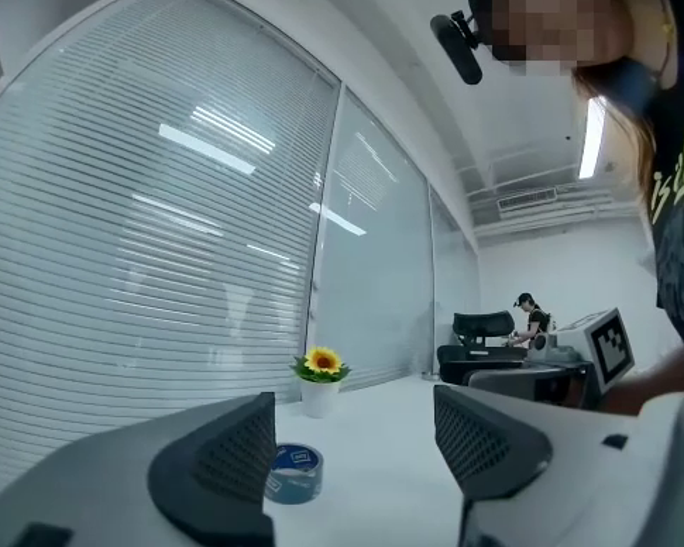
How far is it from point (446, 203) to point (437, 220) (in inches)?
18.68

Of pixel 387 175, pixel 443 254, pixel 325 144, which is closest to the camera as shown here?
pixel 325 144

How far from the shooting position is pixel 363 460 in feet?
0.956

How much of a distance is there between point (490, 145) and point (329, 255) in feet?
9.737

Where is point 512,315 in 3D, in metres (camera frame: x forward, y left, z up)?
(2.699, -2.651, -0.632)

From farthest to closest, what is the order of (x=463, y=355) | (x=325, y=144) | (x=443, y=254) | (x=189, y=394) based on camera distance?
(x=443, y=254) → (x=463, y=355) → (x=325, y=144) → (x=189, y=394)

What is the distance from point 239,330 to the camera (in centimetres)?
52.0

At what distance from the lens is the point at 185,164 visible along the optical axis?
18.07 inches

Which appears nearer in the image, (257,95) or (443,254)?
(257,95)

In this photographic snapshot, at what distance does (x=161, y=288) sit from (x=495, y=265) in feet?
13.198

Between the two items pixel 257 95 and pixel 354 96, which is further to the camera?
pixel 354 96

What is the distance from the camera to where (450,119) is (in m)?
2.152

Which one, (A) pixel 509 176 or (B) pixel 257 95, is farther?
(A) pixel 509 176

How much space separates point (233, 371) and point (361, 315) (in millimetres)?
536

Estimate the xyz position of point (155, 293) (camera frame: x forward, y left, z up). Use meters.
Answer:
(0.387, 0.414, -0.042)

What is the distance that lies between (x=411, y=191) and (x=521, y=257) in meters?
2.828

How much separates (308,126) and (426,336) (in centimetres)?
136.8

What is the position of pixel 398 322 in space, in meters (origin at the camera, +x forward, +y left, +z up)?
(1.080, -0.299, -0.259)

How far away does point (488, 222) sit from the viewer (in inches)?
124.17

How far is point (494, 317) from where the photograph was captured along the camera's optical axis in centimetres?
95.1

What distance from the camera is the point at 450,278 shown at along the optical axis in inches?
72.65

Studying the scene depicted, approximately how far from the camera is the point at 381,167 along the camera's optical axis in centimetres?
118.2

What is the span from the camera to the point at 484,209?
3.209 meters
